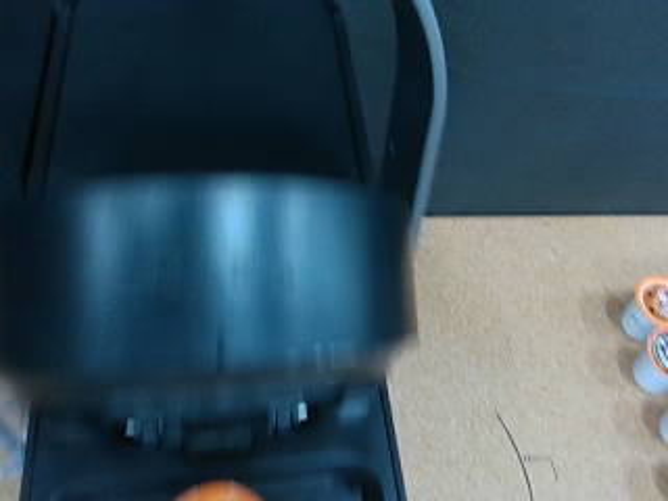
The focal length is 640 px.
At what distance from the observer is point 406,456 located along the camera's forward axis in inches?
19.14

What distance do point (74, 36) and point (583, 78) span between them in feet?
1.105

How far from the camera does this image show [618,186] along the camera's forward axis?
59.0 cm

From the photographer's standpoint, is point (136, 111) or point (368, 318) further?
point (136, 111)

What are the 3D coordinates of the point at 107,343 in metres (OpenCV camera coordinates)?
(-0.042, 0.016, 0.113)

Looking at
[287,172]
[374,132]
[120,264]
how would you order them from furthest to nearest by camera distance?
[374,132] → [287,172] → [120,264]

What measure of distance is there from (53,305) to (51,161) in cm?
11.9

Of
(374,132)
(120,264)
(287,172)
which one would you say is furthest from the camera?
(374,132)

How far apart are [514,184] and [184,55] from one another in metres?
0.385

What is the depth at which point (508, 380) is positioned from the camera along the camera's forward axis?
1.741 feet

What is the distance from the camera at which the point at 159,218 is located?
0.114 meters

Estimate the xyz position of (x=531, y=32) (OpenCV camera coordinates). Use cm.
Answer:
(12.0, -14.0, 41.4)

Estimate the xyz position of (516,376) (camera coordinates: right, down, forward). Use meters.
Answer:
(0.143, 0.106, 0.534)

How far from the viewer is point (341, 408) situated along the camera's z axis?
0.222m

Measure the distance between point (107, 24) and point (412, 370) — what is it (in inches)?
14.16

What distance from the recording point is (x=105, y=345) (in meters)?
0.113

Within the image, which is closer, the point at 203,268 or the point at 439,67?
the point at 203,268

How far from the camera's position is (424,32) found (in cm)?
14.9

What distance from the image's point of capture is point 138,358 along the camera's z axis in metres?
0.112

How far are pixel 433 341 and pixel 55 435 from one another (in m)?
0.377

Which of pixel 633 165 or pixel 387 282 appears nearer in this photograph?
pixel 387 282

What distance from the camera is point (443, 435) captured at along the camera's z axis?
1.636ft

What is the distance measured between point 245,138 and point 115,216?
0.126 meters
